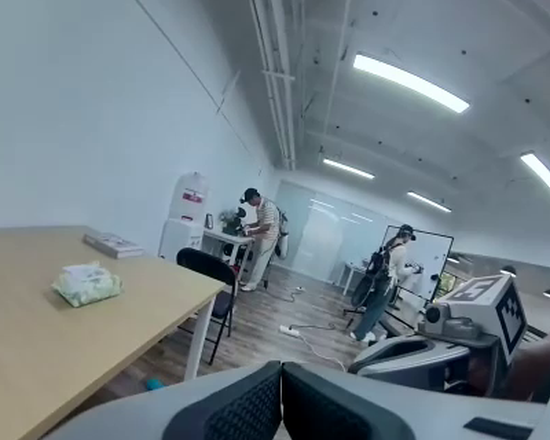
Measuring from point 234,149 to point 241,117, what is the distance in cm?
46.5

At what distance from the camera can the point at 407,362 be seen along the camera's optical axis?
0.11 meters

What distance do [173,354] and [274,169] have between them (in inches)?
182.73

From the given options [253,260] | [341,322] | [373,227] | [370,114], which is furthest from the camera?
[373,227]

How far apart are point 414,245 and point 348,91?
289.4 centimetres

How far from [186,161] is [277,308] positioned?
7.092 feet

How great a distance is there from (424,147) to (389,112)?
1286 mm

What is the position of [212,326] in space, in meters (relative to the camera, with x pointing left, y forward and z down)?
(0.590, 1.703, 0.969)

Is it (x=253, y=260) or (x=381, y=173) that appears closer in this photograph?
(x=253, y=260)

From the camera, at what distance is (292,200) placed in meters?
5.12

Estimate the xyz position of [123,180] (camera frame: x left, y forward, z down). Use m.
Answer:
(1.084, 1.326, -0.318)

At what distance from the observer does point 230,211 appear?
3574mm

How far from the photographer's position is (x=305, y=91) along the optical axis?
350.1 cm

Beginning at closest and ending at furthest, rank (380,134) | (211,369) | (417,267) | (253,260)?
(211,369) < (417,267) < (253,260) < (380,134)

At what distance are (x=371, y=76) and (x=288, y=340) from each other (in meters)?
3.93

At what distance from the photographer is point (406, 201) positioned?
15.684 ft

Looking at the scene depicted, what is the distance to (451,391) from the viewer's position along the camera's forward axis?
0.328 feet

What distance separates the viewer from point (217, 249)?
339.6cm

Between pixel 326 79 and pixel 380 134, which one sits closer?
pixel 326 79

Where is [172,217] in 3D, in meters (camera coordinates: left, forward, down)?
(1.017, 1.968, -0.044)

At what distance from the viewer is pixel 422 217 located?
469.8 centimetres

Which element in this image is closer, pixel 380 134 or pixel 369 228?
pixel 380 134

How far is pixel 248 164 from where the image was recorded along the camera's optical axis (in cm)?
379.6
